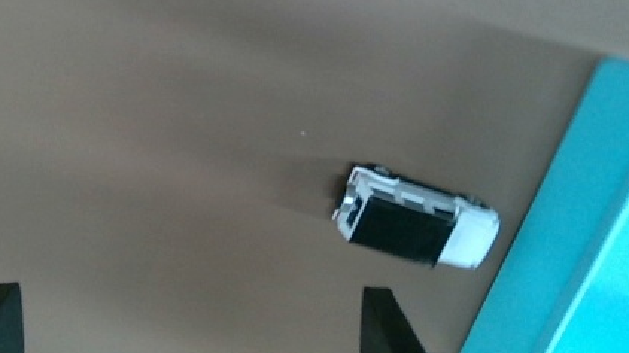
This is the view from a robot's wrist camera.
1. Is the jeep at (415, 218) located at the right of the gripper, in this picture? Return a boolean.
true
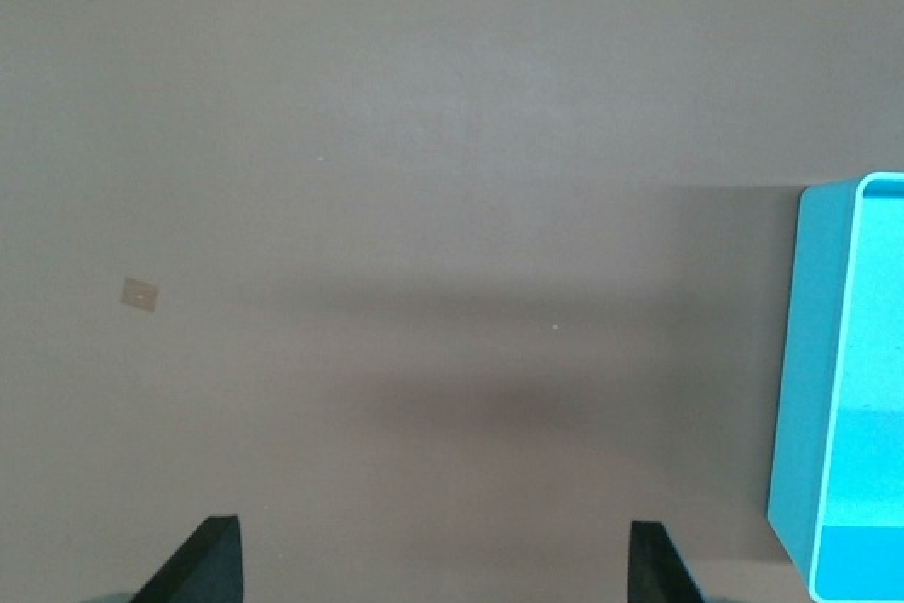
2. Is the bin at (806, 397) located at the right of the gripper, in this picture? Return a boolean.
true
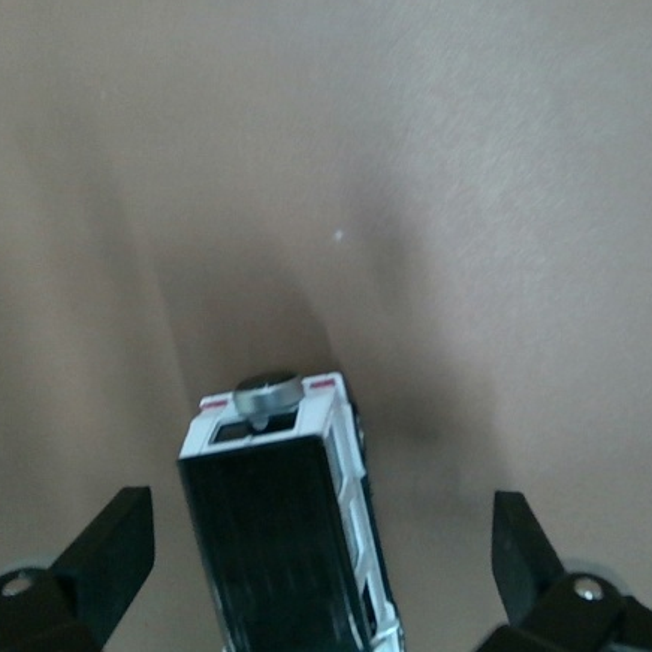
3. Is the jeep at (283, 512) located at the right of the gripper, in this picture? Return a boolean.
false
